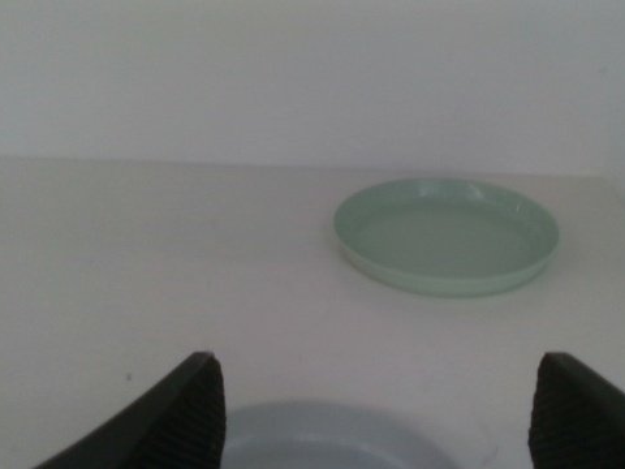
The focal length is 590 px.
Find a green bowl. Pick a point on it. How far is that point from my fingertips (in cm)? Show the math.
Where the fingertips would meet: pixel (377, 396), depth: about 11.9 cm
Green bowl: pixel (447, 236), depth: about 50.3 cm
Forward = object depth - fingertip depth = 50.3 - 11.9 = 38.4 cm
Right of the fingertips: about 8.3 cm
Down from the fingertips: about -3.3 cm
Distance = sqrt(forward^2 + right^2 + down^2) = sqrt(38.4^2 + 8.3^2 + (-3.3)^2) = 39.4 cm
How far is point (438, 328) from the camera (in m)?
0.393
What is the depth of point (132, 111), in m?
0.629
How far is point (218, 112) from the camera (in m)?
0.620
